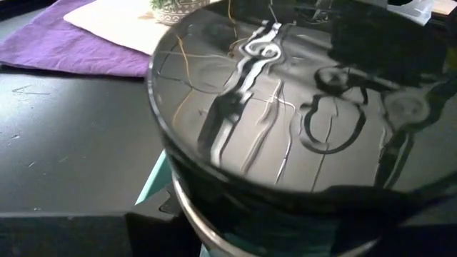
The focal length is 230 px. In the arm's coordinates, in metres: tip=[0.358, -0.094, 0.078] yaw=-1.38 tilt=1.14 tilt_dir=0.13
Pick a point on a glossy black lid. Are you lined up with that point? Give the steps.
Glossy black lid: pixel (285, 107)
Going straight down, the gripper lands at: (251, 171)
Error right in the image ≈ 0.002 m
Error up in the image ≈ -0.004 m
Image right, in the arm's axes = (cos(yaw), sin(yaw)) = (cos(-1.38), sin(-1.38)) = (0.190, -0.982)
Image up, in the arm's axes = (-sin(yaw), cos(yaw)) = (0.982, 0.190)
Move = error right × image right + error up × image up = 0.002 × (0.190, -0.982) + (-0.004) × (0.982, 0.190) = (-0.004, -0.003) m
New position = tip + move = (0.358, -0.094) + (-0.004, -0.003) = (0.354, -0.097) m
Length of the move = √((-0.004)² + (-0.003)²) = 0.005 m
Lined up (within 0.02 m)? 0.005 < 0.02, so yes
